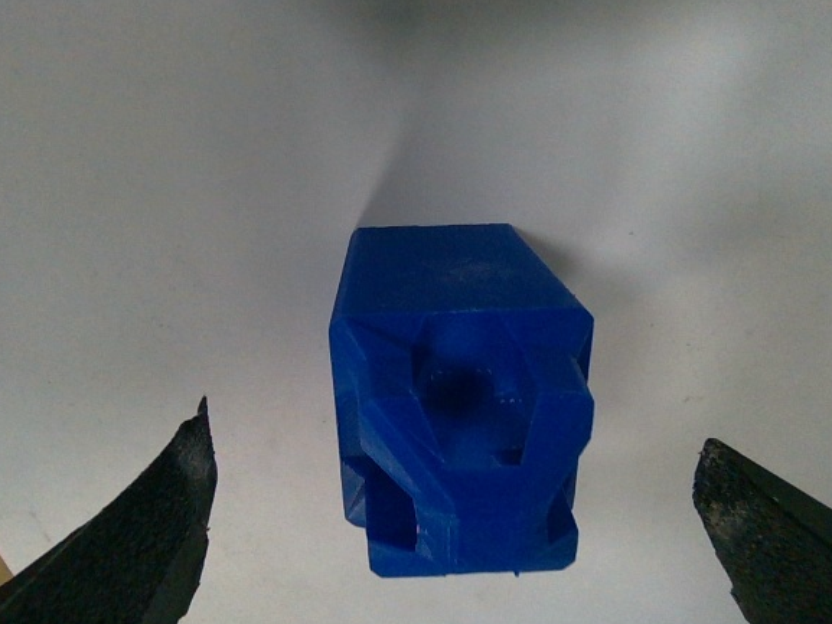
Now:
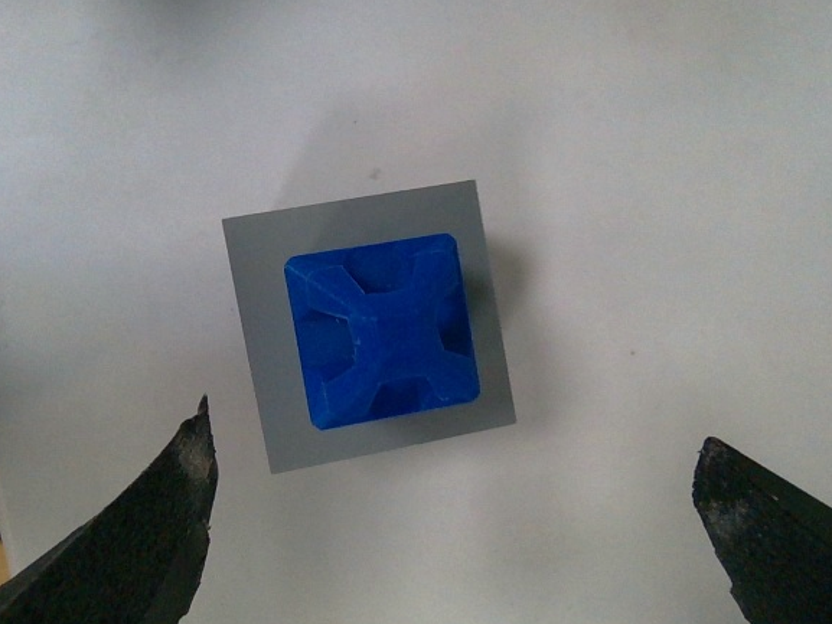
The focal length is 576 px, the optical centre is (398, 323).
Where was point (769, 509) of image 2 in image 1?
on the gripper
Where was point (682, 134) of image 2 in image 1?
out of view
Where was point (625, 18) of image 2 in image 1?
out of view
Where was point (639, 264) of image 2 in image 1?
out of view
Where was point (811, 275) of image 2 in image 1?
out of view
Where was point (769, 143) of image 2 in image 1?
out of view
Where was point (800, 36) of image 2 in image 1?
out of view
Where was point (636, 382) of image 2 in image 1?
out of view
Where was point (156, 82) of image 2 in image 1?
out of view
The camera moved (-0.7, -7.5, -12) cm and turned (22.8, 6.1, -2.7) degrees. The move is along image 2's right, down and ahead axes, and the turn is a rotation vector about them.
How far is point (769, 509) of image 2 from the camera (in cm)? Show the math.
In image 1: it moves with the camera, so can't triangulate
Estimated depth ~ 8.2 cm
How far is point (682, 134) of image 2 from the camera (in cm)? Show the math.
In image 1: out of view, so can't triangulate
Estimated depth ~ 29.7 cm
